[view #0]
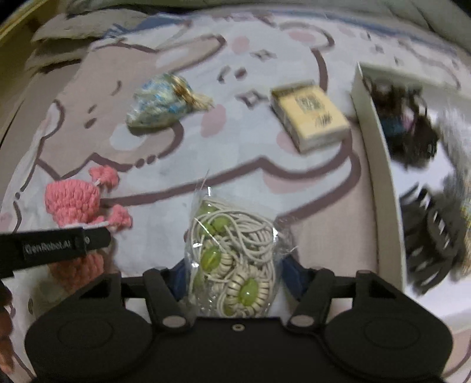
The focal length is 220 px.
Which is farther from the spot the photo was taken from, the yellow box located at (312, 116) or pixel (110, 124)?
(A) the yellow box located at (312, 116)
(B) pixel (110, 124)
B
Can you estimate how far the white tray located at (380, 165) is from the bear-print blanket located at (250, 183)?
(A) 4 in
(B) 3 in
A
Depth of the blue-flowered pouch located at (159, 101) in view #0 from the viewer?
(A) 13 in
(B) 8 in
B
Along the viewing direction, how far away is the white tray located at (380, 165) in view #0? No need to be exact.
6 in
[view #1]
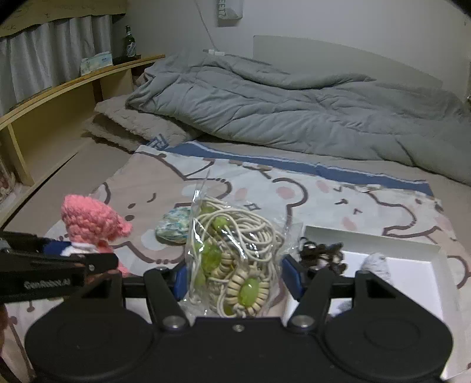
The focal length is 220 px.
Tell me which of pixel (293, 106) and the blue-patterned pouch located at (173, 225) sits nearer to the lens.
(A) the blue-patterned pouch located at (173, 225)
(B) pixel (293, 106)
A
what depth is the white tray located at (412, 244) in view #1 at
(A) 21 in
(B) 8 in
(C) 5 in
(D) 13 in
D
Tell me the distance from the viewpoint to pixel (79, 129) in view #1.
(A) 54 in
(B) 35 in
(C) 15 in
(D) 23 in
B
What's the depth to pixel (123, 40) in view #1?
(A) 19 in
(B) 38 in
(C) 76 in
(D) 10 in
B
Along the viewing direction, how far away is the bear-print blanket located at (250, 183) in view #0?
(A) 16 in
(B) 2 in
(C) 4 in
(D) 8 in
D
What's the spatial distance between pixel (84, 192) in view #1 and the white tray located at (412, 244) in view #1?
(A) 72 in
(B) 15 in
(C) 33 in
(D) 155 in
C
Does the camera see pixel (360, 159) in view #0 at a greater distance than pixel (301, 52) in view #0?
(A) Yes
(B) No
B
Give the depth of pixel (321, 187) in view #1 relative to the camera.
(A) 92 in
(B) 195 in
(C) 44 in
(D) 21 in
D
